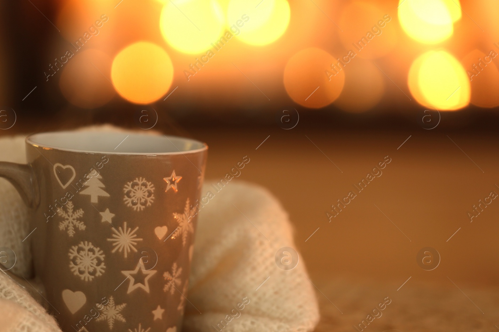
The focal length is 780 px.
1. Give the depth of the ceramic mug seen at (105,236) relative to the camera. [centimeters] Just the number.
36.0
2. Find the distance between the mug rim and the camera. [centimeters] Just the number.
42.4
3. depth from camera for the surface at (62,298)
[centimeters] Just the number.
37.0
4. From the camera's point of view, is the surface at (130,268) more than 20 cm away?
yes
